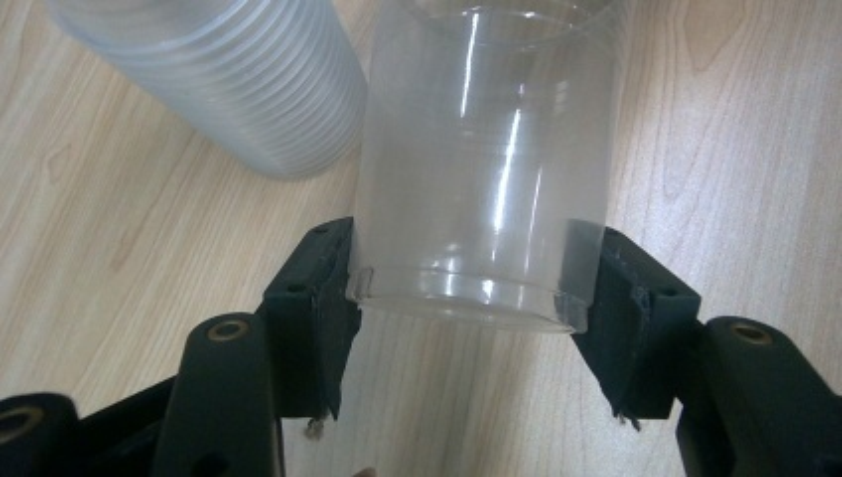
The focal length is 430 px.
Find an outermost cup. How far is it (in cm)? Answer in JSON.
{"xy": [489, 130], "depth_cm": 7.8}
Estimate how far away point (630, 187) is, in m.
0.173
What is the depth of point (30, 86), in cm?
23.2
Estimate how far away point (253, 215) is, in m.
0.195
